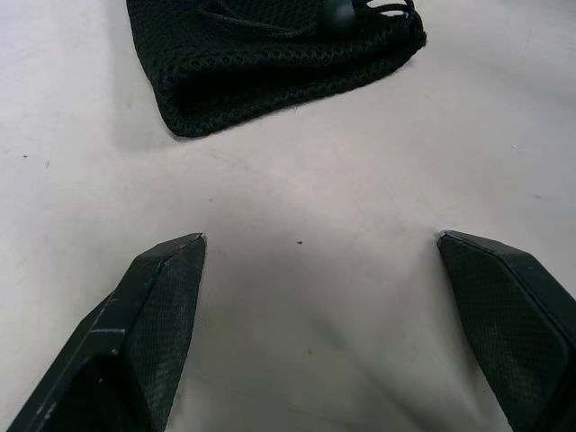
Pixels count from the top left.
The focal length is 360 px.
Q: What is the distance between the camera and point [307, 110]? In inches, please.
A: 5.2 inches.
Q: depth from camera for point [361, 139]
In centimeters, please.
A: 12.4 centimeters.
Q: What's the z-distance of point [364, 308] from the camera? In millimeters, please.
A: 94 millimeters.
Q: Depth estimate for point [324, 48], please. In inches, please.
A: 5.0 inches.
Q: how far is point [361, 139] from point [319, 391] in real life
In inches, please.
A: 3.2 inches.
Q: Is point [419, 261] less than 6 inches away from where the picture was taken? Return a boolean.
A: True
